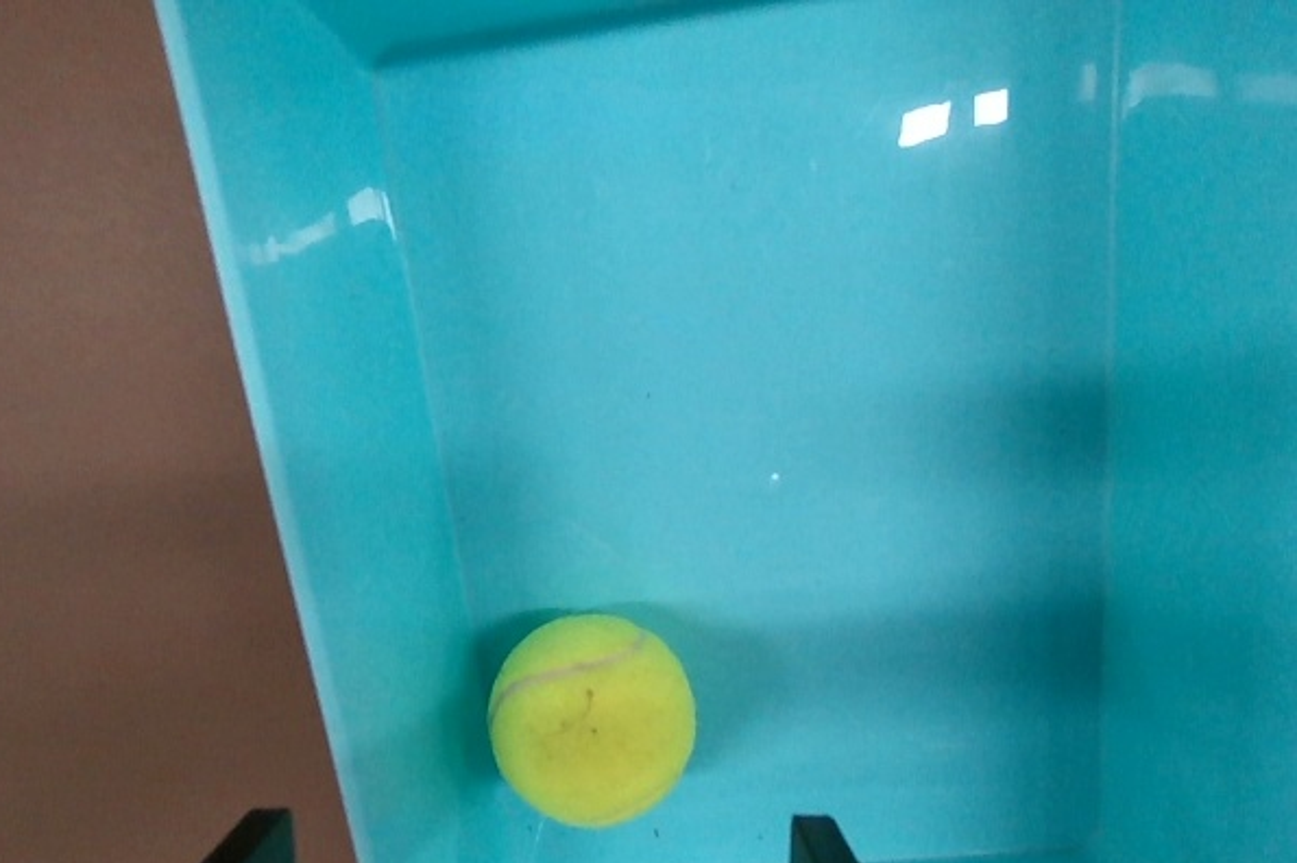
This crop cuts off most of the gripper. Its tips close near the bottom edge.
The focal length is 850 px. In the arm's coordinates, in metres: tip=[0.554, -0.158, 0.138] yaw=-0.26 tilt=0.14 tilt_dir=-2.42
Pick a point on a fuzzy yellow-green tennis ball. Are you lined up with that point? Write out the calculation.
Fuzzy yellow-green tennis ball: pixel (591, 707)
Spot straight below the gripper: (588, 661)
Offset right in the image ≈ 0.001 m
Offset up in the image ≈ -0.012 m
Image right, in the arm's axes = (cos(yaw), sin(yaw)) = (cos(-0.26), sin(-0.26)) = (0.966, -0.257)
Image up, in the arm's axes = (-sin(yaw), cos(yaw)) = (0.257, 0.966)
Move = offset right × image right + offset up × image up = 0.001 × (0.966, -0.257) + (-0.012) × (0.257, 0.966) = (-0.002, -0.012) m
Target = tip + move = (0.554, -0.158) + (-0.002, -0.012) = (0.552, -0.170) m
Length of the move = √((-0.002)² + (-0.012)²) = 0.012 m
Lined up (within 0.02 m)? 0.012 < 0.02, so yes
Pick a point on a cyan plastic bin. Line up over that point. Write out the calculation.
Cyan plastic bin: pixel (833, 338)
Spot straight below the gripper: (588, 661)
Offset right in the image ≈ 0.074 m
Offset up in the image ≈ 0.091 m
Image right, in the arm's axes = (cos(yaw), sin(yaw)) = (cos(-0.26), sin(-0.26)) = (0.966, -0.257)
Image up, in the arm's axes = (-sin(yaw), cos(yaw)) = (0.257, 0.966)
Move = offset right × image right + offset up × image up = 0.074 × (0.966, -0.257) + 0.091 × (0.257, 0.966) = (0.095, 0.069) m
Target = tip + move = (0.554, -0.158) + (0.095, 0.069) = (0.649, -0.089) m
Length of the move = √(0.095² + 0.069²) = 0.117 m
Lined up to begin with (within 0.02 m)? 0.117 ≥ 0.02, so no
